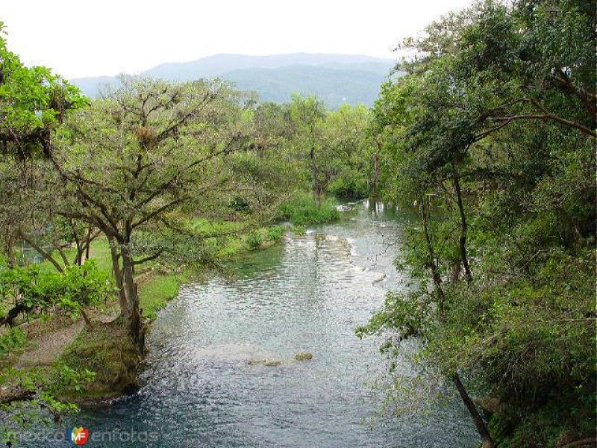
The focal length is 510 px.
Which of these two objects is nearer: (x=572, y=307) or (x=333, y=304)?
(x=572, y=307)

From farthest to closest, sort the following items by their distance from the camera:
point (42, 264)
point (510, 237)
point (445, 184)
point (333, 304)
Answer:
1. point (42, 264)
2. point (333, 304)
3. point (445, 184)
4. point (510, 237)

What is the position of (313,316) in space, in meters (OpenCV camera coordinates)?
(0.94, 5.72, 31.42)

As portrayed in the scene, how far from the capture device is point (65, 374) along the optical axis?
446 inches

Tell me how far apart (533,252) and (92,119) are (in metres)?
18.0

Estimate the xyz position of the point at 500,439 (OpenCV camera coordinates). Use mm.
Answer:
(6753, 7203, 17062)

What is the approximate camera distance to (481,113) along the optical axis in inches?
547

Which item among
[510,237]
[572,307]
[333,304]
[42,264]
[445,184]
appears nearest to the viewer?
[572,307]

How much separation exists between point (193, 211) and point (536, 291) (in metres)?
17.2

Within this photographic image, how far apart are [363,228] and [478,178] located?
134 feet

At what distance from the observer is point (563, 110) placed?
15.4m

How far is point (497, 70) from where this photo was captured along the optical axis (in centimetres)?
1491

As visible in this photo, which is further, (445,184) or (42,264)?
(42,264)

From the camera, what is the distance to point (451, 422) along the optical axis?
1936cm

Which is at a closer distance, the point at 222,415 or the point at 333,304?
the point at 222,415

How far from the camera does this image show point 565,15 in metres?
12.5

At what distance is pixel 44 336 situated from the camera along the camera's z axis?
2833 centimetres

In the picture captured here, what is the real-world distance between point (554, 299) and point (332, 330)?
1870cm

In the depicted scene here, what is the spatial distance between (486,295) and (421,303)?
13.2 ft

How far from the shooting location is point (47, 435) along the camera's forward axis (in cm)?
1895

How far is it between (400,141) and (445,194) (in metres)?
3.00

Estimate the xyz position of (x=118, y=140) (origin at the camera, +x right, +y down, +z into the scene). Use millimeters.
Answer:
(-7829, -3647, 22156)

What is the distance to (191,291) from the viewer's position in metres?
37.9
